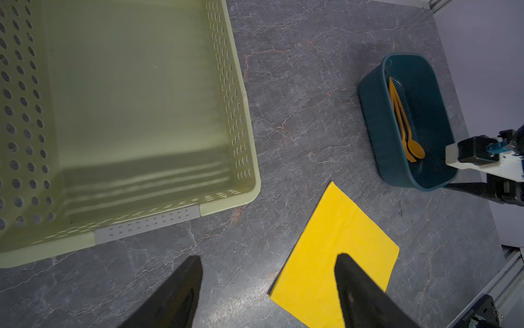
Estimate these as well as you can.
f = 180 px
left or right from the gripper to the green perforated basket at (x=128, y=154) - Left
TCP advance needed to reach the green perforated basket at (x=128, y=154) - 6in
